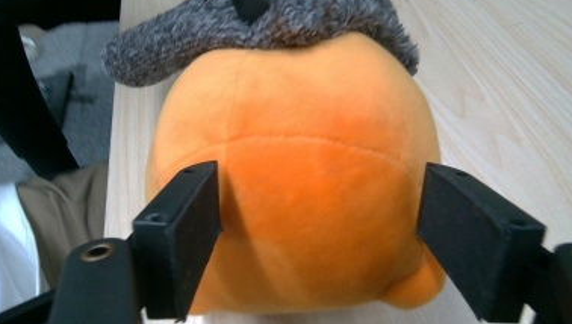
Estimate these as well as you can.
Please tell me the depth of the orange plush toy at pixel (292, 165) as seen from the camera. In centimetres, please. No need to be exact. 9 centimetres
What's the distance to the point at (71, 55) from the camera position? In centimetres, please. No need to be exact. 136 centimetres
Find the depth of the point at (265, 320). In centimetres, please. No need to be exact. 16 centimetres
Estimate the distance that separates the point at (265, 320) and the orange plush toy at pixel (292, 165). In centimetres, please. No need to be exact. 10 centimetres
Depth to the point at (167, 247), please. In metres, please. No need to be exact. 0.06 metres
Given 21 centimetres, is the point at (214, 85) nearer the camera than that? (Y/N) Y
